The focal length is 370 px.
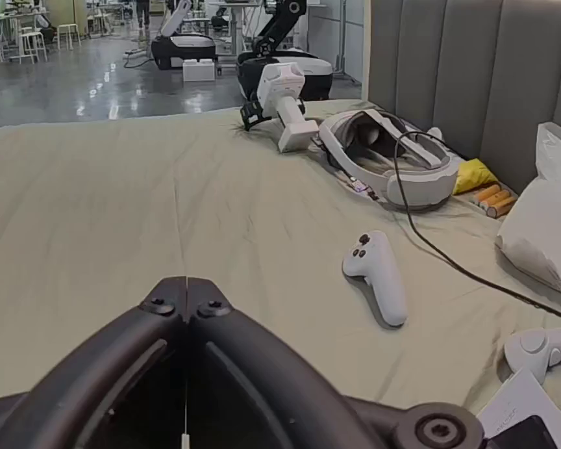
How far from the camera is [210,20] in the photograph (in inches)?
159.51

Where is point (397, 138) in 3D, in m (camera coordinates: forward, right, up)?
(0.619, 0.207, 0.137)

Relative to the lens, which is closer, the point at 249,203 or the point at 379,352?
the point at 379,352

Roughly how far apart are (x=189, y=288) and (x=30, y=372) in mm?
307

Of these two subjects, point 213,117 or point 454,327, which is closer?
point 454,327

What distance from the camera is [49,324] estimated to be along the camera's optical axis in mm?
339

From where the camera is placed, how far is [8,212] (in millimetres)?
479

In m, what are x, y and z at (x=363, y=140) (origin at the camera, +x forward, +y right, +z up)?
(0.739, 0.173, 0.162)

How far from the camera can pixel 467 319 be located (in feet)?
1.33

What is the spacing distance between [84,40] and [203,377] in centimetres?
679.7

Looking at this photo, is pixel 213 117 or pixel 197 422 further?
pixel 213 117

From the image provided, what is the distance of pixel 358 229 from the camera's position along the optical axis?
54.5 cm

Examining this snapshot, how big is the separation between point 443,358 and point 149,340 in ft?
1.21

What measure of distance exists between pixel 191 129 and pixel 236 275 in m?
0.51

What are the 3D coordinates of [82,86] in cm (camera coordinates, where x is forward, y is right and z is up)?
(295.8, -187.3, 125.5)

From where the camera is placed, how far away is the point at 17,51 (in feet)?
13.64

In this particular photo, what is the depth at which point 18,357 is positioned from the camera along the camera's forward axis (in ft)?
0.97

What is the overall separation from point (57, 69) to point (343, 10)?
335.9cm

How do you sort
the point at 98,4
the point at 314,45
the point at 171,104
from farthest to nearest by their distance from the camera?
the point at 98,4 > the point at 314,45 > the point at 171,104

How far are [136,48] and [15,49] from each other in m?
2.11

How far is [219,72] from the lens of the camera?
341.9cm

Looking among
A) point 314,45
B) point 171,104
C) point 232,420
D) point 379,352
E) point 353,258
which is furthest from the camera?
point 314,45

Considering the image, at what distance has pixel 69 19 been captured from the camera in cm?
493.8
